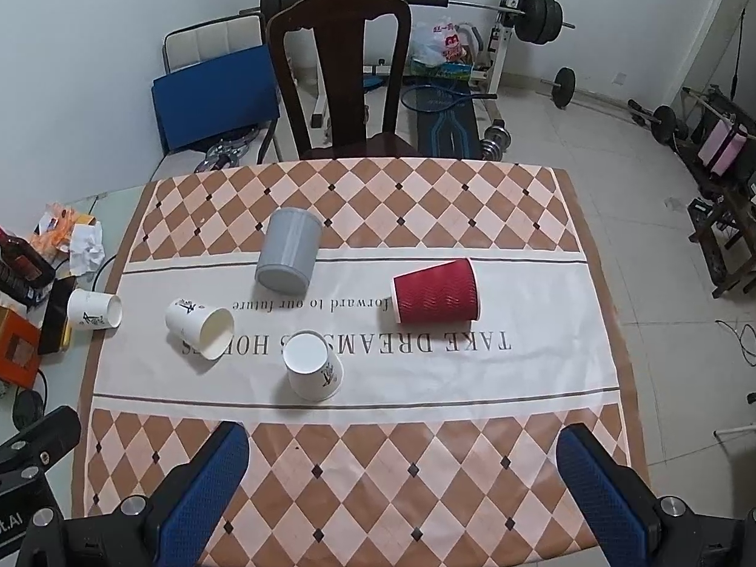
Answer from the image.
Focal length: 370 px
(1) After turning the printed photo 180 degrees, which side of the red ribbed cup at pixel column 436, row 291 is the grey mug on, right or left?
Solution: right
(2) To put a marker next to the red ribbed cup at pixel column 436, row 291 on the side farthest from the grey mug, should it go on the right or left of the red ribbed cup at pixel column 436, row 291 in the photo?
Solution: right
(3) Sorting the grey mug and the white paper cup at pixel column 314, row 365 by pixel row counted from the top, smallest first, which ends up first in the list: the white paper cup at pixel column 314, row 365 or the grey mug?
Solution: the grey mug
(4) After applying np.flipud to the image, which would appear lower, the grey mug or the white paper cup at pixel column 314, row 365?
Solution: the grey mug
